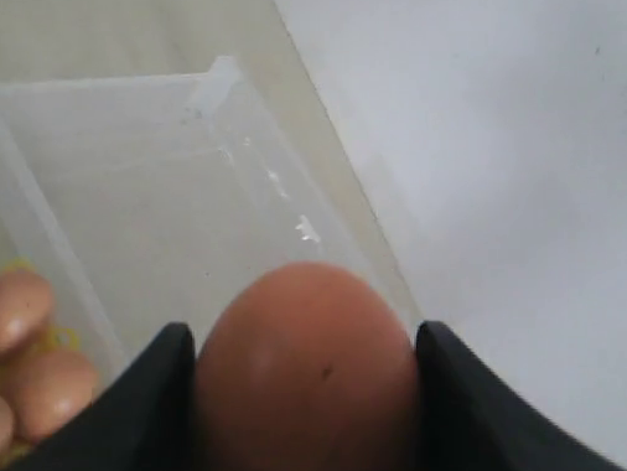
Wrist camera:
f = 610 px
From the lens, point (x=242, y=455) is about 10 centimeters away.
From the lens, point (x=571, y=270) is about 53 centimeters away.
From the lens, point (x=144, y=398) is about 9 centimeters away.
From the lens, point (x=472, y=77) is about 59 centimeters away.
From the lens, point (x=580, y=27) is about 51 centimeters away.
